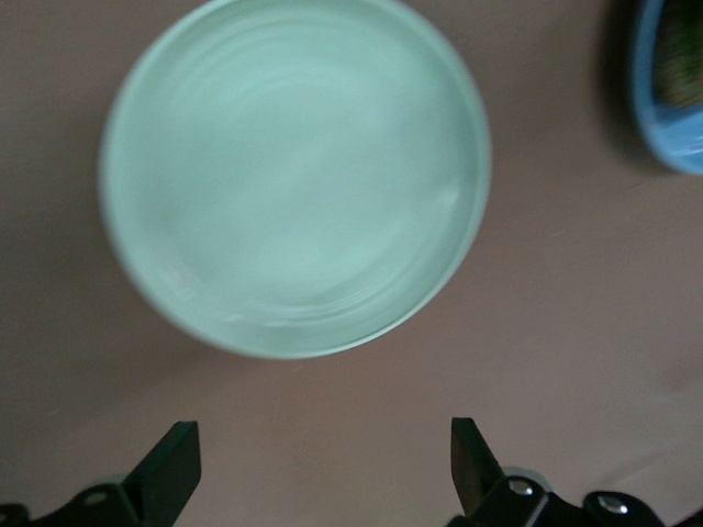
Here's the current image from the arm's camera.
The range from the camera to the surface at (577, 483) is 0.501 m.
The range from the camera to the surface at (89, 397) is 0.264 m.
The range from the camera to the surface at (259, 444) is 0.323 m.
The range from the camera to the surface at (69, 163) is 0.206 m.
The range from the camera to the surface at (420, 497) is 0.419 m.
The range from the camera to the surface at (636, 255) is 0.354 m.
